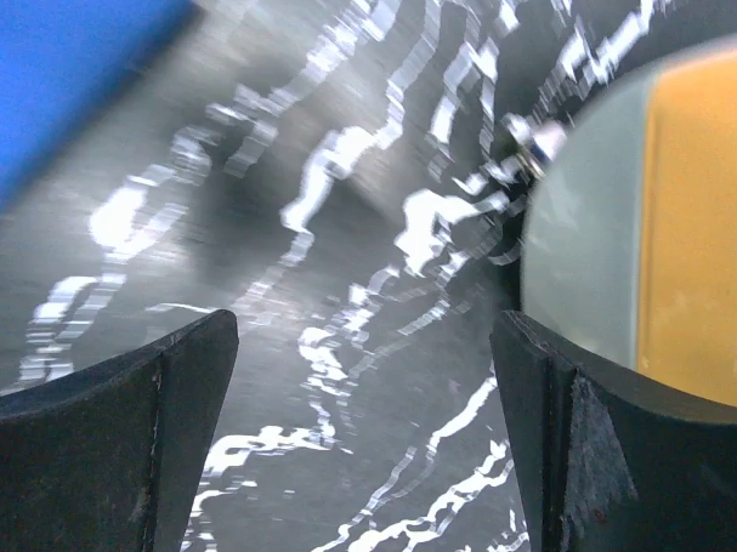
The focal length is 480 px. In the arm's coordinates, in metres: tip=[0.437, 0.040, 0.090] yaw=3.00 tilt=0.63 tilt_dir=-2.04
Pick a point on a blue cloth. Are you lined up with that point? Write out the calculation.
Blue cloth: at (74, 24)
Going straight down, the gripper lands at: (329, 258)
Error right in the image ≈ -0.088 m
Error up in the image ≈ 0.091 m
Image right, in the arm's axes = (cos(yaw), sin(yaw)) = (cos(3.00), sin(3.00)) = (-0.990, 0.141)
Image up, in the arm's axes = (-sin(yaw), cos(yaw)) = (-0.141, -0.990)
Move = error right × image right + error up × image up = -0.088 × (-0.990, 0.141) + 0.091 × (-0.141, -0.990) = (0.074, -0.102) m
Target = tip + move = (0.437, 0.040) + (0.074, -0.102) = (0.511, -0.062) m
Length of the move = √(0.074² + (-0.102)²) = 0.126 m
Lined up (within 0.02 m)? 0.126 ≥ 0.02, so no
